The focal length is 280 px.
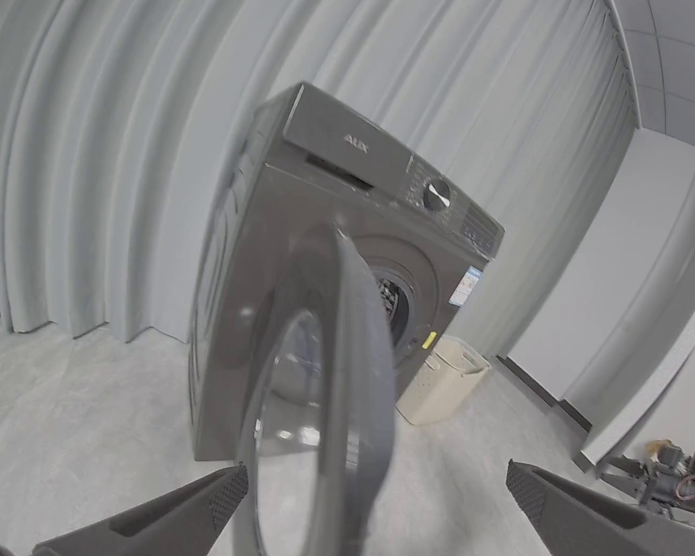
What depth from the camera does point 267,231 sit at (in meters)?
0.413

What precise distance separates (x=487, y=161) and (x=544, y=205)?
735mm

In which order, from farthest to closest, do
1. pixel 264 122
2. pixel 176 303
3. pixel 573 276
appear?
pixel 573 276
pixel 176 303
pixel 264 122

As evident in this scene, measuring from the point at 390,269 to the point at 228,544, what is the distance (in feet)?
2.328

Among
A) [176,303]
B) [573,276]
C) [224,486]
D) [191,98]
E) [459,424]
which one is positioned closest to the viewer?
[224,486]

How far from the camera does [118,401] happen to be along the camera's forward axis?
61.7 cm

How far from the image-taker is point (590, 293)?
197.6 cm

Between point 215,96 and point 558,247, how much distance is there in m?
2.452

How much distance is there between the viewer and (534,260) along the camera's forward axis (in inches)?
72.37

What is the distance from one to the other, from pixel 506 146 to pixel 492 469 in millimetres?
1562

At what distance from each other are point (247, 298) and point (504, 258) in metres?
1.672

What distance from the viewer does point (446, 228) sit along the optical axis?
54.9cm

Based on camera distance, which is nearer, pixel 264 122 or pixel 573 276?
pixel 264 122

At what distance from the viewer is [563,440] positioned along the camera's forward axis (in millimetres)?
1479

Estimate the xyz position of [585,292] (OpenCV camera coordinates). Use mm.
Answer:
(2160, 47, 2011)

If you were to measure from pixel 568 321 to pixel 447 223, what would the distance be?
8.038 feet

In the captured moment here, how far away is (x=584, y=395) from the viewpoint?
6.409ft

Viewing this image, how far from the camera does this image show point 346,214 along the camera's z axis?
454mm

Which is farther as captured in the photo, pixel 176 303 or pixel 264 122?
pixel 176 303

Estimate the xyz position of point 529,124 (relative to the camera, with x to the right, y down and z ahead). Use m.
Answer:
(0.907, -0.838, 1.194)

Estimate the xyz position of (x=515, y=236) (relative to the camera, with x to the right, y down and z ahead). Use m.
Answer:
(1.051, -0.293, 1.585)

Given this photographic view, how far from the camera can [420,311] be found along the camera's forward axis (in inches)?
26.08

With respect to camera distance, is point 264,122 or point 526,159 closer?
point 264,122
